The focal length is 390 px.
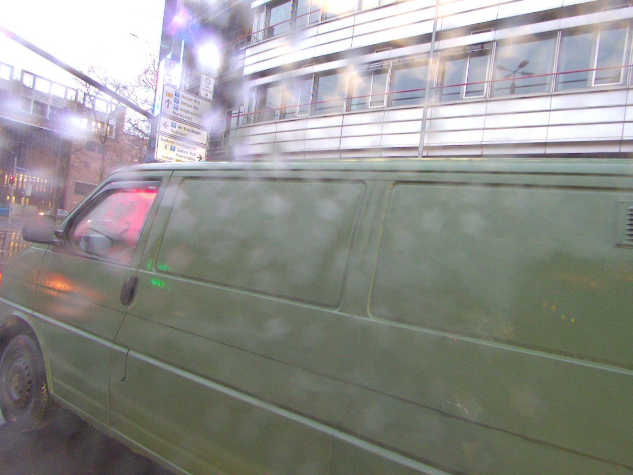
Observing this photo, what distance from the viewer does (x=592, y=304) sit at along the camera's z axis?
117 cm

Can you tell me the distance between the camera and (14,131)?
53451 mm

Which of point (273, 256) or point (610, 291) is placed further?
point (273, 256)

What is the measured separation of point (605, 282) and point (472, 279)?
0.35 meters

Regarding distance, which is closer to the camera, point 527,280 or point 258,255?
point 527,280

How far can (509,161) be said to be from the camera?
1377mm

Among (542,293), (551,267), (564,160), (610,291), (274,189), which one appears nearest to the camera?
(610,291)

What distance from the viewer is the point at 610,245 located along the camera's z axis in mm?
1183

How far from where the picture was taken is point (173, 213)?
2089 mm

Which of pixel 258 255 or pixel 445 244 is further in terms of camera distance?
pixel 258 255

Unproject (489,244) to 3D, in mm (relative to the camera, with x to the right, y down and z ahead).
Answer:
(592, 23, 1342)

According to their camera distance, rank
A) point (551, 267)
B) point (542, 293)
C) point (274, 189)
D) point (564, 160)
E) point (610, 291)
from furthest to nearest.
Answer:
1. point (274, 189)
2. point (564, 160)
3. point (542, 293)
4. point (551, 267)
5. point (610, 291)

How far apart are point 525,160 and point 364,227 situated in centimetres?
61

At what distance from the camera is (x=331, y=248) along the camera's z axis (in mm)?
1445

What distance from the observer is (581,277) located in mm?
1093

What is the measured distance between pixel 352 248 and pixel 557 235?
640 millimetres

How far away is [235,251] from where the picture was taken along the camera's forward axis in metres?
1.70

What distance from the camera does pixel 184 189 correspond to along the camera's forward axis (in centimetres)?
212

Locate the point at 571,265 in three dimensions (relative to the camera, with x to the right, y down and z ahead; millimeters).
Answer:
(726, 78, 1110)

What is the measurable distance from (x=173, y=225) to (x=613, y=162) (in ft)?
6.23

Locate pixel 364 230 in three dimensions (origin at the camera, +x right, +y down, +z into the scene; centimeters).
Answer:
(19, -2, 156)

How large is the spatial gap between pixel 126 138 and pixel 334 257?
1577 centimetres

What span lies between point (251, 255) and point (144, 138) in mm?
15266
